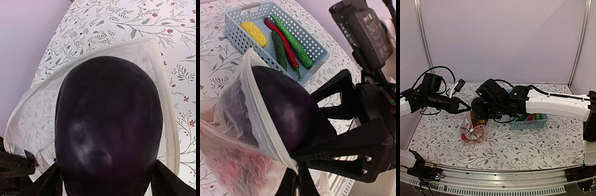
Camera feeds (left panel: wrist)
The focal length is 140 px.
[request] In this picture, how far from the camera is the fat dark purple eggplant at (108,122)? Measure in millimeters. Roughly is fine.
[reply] 61 mm.
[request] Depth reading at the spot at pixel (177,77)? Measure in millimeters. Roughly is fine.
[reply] 258 mm.
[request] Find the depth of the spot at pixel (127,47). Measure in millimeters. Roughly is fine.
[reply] 332 mm.
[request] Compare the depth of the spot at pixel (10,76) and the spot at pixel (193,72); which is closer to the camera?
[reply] The spot at pixel (193,72).
